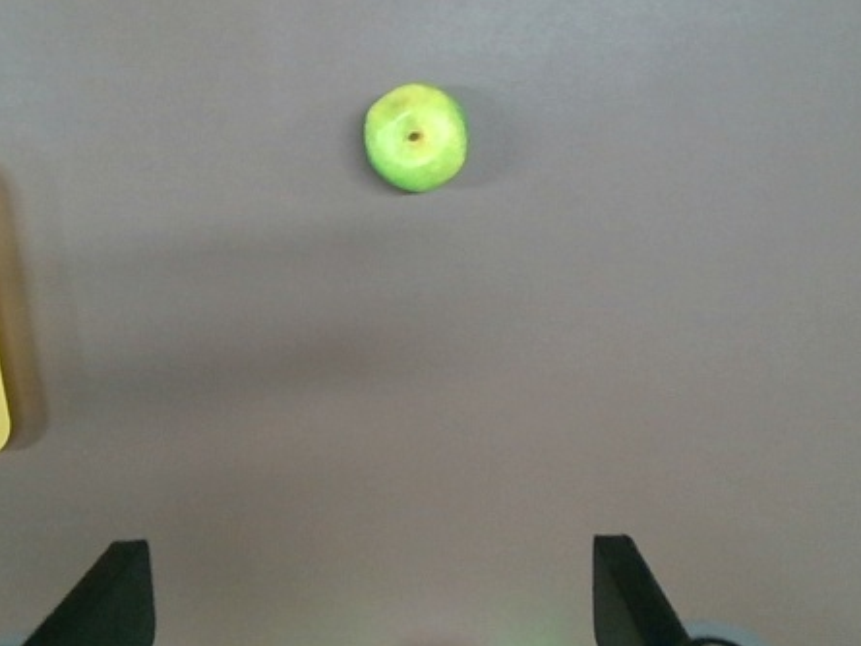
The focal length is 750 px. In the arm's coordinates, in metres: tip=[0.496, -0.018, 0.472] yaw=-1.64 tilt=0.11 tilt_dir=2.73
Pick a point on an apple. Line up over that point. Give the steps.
Apple: pixel (415, 136)
Where the gripper would land: (423, 230)
Gap right in the picture ≈ -0.003 m
Gap up in the picture ≈ 0.079 m
Picture right, in the arm's axes = (cos(yaw), sin(yaw)) = (cos(-1.64), sin(-1.64)) = (-0.069, -0.998)
Picture up, in the arm's axes = (-sin(yaw), cos(yaw)) = (0.998, -0.069)
Move = gap right · picture right + gap up · picture up = -0.003 · (-0.069, -0.998) + 0.079 · (0.998, -0.069) = (0.079, -0.002) m
Target = tip + move = (0.496, -0.018) + (0.079, -0.002) = (0.575, -0.020) m
Distance to move = √(0.079² + (-0.002)²) = 0.079 m
Lined up before the move (within 0.02 m)? 0.079 ≥ 0.02, so no
